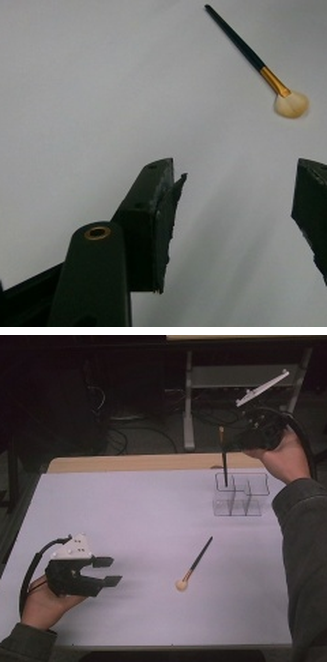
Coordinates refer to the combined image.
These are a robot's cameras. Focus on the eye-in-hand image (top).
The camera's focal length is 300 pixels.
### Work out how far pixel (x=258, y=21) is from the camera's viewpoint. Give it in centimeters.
Roughly 29 cm.

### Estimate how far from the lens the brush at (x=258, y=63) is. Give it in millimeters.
Roughly 248 mm.

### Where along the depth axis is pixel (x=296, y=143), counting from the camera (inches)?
Roughly 8 in.

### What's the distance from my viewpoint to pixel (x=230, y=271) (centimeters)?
Roughly 17 cm.

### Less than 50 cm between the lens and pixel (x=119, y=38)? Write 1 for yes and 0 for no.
1

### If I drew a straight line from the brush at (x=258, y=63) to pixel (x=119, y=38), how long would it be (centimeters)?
Roughly 13 cm.

